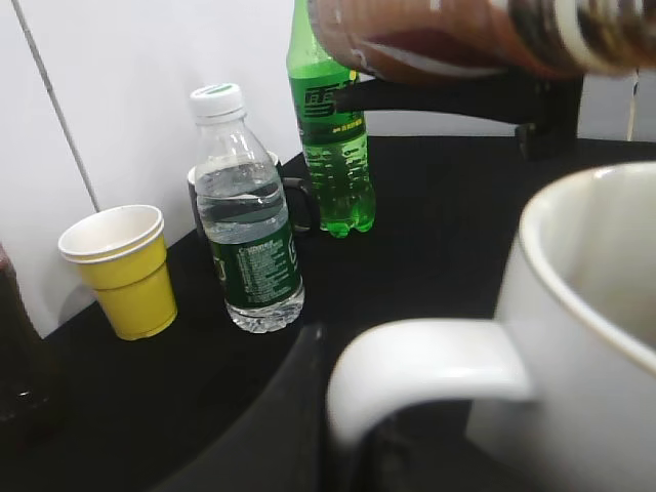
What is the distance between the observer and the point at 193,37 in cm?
52.5

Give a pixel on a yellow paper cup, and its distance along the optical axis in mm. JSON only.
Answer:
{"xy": [118, 268], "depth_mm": 351}

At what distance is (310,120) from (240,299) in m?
0.172

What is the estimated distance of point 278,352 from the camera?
1.140 ft

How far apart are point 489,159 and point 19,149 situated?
1.563ft

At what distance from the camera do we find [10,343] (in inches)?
11.27

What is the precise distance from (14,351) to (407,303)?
25.4cm

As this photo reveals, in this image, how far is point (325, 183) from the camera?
46.7cm

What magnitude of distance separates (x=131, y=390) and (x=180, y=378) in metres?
0.032

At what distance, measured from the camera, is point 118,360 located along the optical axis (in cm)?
36.5

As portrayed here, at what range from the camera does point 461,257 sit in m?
0.423

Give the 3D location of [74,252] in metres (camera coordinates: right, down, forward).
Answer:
(-0.172, 0.016, 0.344)

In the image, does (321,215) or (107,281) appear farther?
(321,215)

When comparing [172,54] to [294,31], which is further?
[172,54]

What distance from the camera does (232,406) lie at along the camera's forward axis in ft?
1.013

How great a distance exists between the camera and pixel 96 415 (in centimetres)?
32.0

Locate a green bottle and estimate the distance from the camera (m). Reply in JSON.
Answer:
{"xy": [334, 133], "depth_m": 0.443}

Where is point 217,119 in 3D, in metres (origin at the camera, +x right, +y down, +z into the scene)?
(-0.069, -0.069, 0.317)

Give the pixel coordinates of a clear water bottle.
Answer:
(248,240)
